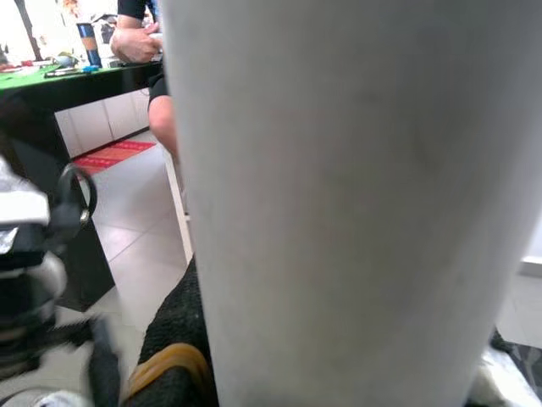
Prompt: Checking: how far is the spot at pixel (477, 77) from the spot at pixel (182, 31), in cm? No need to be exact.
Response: Approx. 3 cm

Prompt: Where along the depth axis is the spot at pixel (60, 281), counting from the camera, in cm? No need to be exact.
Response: Approx. 23 cm

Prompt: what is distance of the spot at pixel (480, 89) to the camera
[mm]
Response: Approx. 37 mm

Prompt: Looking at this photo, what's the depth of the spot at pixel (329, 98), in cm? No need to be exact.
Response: Approx. 4 cm

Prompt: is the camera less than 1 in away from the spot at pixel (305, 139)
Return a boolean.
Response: False

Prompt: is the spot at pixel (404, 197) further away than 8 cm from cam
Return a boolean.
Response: False

